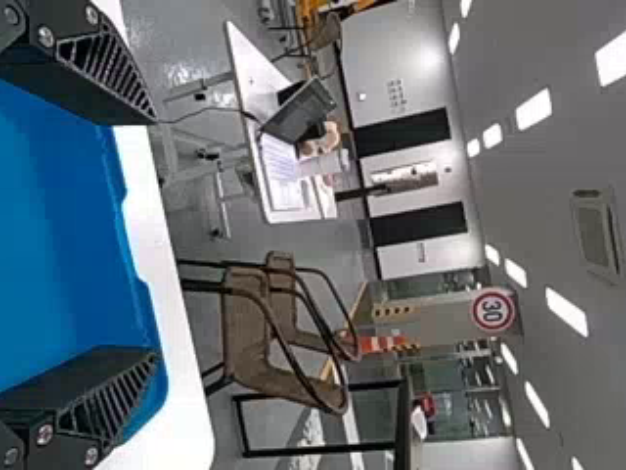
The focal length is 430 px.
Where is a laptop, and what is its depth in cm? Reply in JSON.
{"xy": [304, 110], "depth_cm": 136.7}
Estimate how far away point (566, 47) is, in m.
3.931
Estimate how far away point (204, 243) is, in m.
2.329
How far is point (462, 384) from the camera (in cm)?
1043.8
